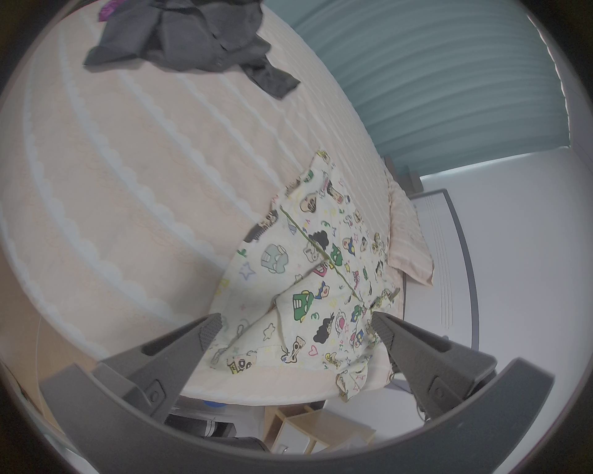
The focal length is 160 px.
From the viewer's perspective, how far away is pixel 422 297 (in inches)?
28.72

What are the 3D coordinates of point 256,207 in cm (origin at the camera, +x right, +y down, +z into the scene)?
(-5.3, -4.2, 21.7)

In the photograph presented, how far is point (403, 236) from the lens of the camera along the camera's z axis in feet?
2.340

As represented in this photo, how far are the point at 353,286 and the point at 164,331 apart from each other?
0.359 m

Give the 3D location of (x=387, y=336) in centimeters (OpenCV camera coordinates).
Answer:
(4.9, 5.3, 6.9)

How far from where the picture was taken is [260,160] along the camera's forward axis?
231mm

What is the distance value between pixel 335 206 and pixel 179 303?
1.116 feet

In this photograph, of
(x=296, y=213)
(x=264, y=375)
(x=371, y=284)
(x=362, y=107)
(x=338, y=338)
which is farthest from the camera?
(x=362, y=107)

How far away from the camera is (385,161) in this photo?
134.2cm

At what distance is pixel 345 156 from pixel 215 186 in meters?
0.468

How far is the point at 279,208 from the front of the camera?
240 mm

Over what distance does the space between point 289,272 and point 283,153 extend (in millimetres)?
209

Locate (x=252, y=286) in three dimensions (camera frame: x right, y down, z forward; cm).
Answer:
(-5.2, 6.1, 18.8)

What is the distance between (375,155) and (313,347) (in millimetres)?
1119

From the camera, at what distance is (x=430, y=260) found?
2.516ft

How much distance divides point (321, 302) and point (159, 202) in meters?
0.282

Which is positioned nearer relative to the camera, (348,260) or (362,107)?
(348,260)

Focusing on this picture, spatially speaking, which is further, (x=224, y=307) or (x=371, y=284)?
(x=371, y=284)

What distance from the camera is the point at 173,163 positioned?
0.141 m

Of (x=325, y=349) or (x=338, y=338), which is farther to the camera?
(x=338, y=338)

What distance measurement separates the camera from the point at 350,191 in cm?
45.7

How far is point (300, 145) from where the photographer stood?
1.024ft

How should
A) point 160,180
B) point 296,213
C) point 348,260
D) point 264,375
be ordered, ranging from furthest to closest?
point 348,260 → point 296,213 → point 264,375 → point 160,180
